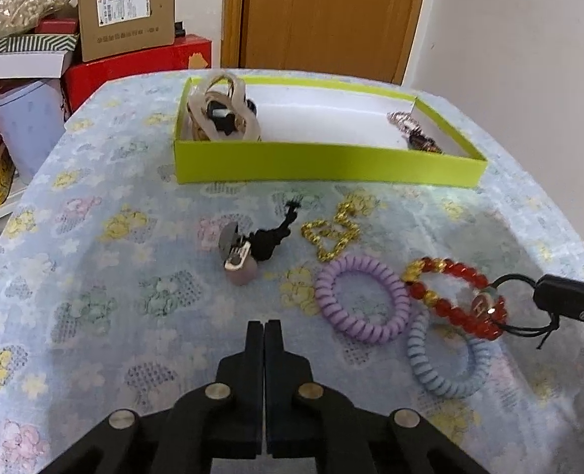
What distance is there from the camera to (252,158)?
8.01 inches

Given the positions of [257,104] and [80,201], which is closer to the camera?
[80,201]

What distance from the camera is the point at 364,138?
0.970ft

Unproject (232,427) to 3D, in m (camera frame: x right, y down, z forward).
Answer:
(-0.013, 0.045, 0.062)

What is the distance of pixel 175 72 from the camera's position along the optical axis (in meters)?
0.392

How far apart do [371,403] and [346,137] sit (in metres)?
0.243

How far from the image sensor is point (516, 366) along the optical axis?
14.0 centimetres

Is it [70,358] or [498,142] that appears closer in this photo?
[70,358]

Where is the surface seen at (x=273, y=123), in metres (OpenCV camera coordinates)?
(-0.017, -0.113, 0.290)

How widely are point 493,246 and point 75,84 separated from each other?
2.795 feet

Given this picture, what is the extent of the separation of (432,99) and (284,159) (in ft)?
1.399

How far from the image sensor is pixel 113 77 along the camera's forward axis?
60.3 cm

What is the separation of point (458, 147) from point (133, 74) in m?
0.740

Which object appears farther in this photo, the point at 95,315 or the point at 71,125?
the point at 71,125

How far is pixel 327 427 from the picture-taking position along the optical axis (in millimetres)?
61

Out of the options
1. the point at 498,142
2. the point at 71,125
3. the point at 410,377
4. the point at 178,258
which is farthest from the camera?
the point at 498,142

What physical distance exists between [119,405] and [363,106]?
37.2cm

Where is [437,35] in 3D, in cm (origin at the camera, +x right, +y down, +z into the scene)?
(72.5, -96.6, 113.1)

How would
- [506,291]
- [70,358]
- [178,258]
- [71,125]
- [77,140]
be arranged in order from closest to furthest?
[70,358], [178,258], [506,291], [77,140], [71,125]

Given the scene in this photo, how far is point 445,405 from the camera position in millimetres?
122

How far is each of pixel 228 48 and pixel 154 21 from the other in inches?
12.65

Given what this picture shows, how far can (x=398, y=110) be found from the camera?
355mm

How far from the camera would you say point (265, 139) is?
0.264m
